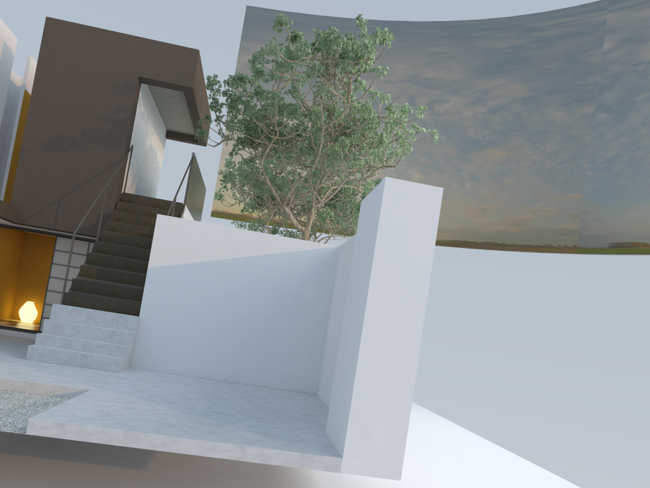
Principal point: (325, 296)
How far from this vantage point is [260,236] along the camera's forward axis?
834 centimetres

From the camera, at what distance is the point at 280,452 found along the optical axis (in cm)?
429

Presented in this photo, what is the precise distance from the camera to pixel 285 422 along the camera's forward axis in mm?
5522

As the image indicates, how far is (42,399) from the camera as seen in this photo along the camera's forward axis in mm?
5365

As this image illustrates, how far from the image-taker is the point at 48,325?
7545 mm

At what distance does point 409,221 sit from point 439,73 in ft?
64.0

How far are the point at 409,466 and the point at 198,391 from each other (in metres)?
3.20

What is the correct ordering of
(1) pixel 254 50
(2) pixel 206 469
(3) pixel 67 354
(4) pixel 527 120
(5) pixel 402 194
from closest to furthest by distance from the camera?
1. (5) pixel 402 194
2. (2) pixel 206 469
3. (3) pixel 67 354
4. (4) pixel 527 120
5. (1) pixel 254 50

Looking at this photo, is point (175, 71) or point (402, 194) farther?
point (175, 71)

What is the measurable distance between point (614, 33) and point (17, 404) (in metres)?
21.1

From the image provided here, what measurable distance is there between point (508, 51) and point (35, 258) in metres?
17.7

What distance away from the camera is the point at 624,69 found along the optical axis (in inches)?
726

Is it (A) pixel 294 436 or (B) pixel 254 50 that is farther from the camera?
(B) pixel 254 50

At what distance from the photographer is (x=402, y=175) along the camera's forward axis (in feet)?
71.6

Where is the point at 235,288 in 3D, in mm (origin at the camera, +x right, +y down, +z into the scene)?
(-1315, -121, 8262)

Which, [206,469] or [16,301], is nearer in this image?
[206,469]

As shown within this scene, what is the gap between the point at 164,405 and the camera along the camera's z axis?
213 inches

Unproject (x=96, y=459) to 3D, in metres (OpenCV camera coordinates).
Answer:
(-2.41, 1.71, 5.91)

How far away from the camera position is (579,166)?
18957 millimetres

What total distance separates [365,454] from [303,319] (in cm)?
415

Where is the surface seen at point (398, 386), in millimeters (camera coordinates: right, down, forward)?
(580, 703, 4434)

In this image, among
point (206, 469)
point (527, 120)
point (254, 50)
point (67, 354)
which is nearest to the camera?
point (206, 469)

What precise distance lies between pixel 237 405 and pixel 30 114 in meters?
7.29
